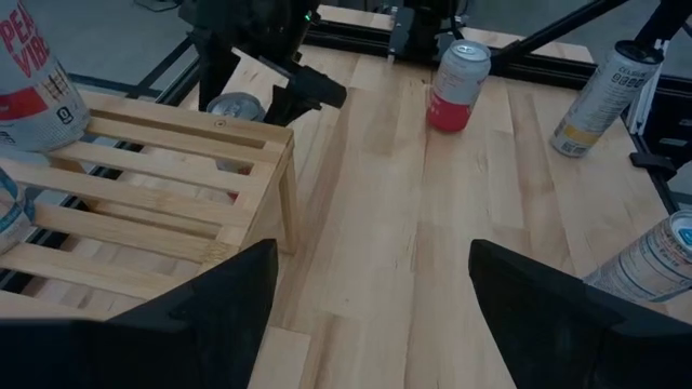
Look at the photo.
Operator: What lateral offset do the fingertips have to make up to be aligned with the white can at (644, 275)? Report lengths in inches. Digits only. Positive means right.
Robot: +9.8
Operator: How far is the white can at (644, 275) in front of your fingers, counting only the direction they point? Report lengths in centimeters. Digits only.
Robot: 16.6
